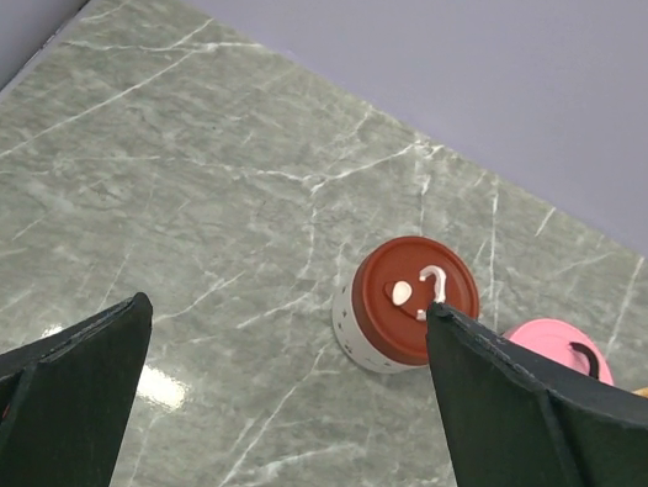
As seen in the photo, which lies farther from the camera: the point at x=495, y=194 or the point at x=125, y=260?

point at x=495, y=194

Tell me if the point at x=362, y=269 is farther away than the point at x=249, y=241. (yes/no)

no

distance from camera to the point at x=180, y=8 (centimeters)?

58.7

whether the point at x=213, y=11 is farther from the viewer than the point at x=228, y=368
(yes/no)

yes

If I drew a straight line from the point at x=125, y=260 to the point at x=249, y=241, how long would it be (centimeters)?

12.3

